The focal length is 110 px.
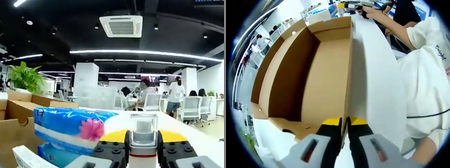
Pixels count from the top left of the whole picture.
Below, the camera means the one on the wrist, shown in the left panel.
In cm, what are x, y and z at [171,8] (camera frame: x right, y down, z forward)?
(122.3, -172.0, 188.8)

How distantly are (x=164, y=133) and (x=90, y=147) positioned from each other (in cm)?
8.6

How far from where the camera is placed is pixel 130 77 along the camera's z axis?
17.397 ft

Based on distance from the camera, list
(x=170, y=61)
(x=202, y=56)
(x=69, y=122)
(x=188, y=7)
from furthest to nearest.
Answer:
(x=170, y=61) > (x=202, y=56) > (x=188, y=7) > (x=69, y=122)

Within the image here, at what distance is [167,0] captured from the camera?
1.698 meters

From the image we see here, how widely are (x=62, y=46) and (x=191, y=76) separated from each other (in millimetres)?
6102

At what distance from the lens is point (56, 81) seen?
5605mm

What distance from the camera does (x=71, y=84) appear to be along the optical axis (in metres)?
5.626

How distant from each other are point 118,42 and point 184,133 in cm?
365.2

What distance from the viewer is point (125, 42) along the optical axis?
3.588 metres

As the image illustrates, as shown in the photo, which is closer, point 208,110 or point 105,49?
point 208,110

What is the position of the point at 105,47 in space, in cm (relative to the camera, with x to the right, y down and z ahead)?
(-29.5, -133.1, 406.2)

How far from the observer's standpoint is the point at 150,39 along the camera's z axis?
3257 millimetres

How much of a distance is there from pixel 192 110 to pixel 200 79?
12.590 ft

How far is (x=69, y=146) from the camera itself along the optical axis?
131mm

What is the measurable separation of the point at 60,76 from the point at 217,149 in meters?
6.295

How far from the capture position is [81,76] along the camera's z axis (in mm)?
5605

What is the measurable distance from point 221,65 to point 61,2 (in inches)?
246.65

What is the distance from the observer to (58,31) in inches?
120.71

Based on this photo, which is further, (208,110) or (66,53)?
(66,53)

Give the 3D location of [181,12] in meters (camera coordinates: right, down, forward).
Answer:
(1.512, -1.700, 1.896)

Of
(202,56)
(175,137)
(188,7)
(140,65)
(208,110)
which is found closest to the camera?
(175,137)

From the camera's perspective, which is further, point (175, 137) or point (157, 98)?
point (157, 98)
